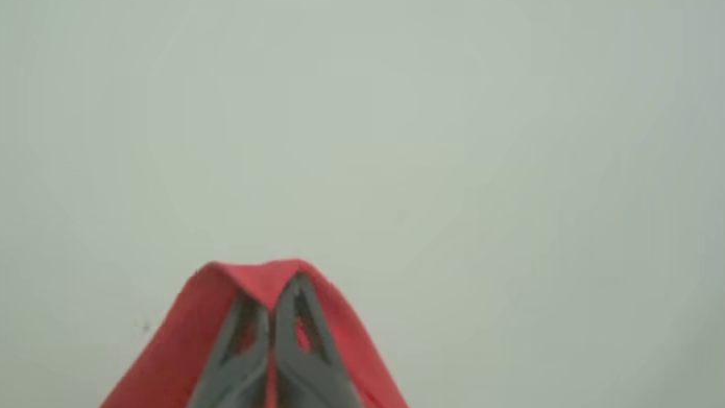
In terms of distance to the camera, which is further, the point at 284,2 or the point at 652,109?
the point at 652,109

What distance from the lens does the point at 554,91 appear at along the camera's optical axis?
53.0cm

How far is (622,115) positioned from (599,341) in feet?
0.828

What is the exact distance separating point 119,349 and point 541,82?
452 millimetres

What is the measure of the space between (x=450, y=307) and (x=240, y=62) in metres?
0.328

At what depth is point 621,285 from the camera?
61.3 centimetres

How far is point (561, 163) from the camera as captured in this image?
1.797 feet

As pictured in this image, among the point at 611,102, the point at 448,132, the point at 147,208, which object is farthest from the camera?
the point at 611,102

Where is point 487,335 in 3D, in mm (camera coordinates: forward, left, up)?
(566, -134, -144)

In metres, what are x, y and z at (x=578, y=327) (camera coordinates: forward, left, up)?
(0.605, -0.241, -0.141)

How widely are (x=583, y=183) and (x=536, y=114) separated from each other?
9.4 centimetres

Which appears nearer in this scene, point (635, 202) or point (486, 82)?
point (486, 82)

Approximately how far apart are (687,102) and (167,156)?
21.24 inches

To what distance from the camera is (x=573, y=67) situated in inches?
21.05

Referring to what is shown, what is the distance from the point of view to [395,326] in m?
0.528

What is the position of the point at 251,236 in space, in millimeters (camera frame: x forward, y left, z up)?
(391, 86, -25)

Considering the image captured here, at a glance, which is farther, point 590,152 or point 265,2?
point 590,152

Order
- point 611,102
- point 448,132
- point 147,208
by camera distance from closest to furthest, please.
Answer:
point 147,208 < point 448,132 < point 611,102

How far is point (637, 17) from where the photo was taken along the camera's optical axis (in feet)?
1.829

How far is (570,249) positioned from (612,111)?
0.142 metres

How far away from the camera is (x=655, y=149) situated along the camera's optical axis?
59.5cm

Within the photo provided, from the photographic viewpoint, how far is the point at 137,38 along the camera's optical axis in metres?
0.319

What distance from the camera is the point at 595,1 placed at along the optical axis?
0.532 metres
